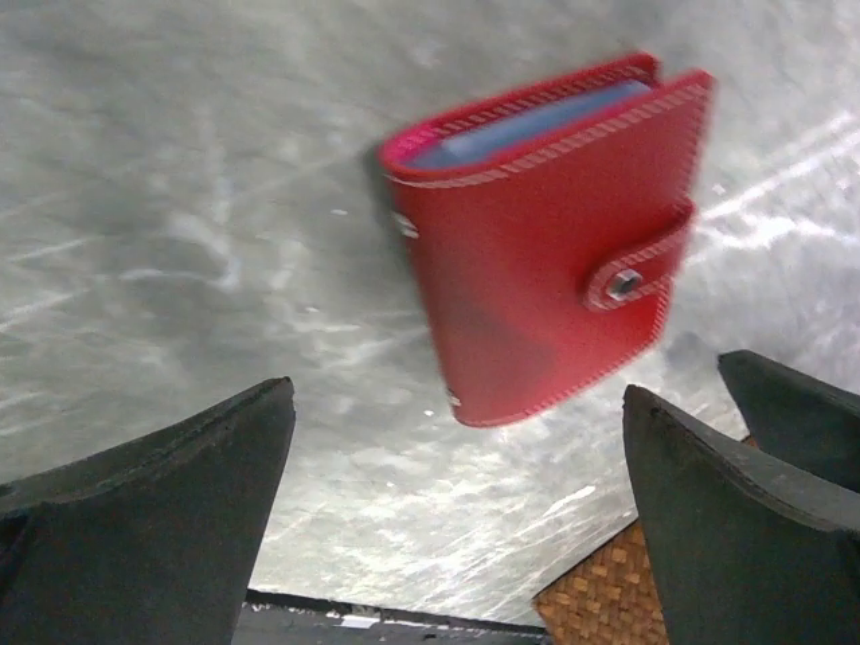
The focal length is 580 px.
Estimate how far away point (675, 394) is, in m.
0.291
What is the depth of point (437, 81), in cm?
12.6
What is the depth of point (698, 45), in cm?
14.8
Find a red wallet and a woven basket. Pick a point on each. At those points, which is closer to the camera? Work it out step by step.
Red wallet: pixel (546, 222), depth ≈ 13.5 cm
Woven basket: pixel (597, 608), depth ≈ 40.7 cm
Compare the depths: 13.5 < 40.7
Closer to the camera: red wallet
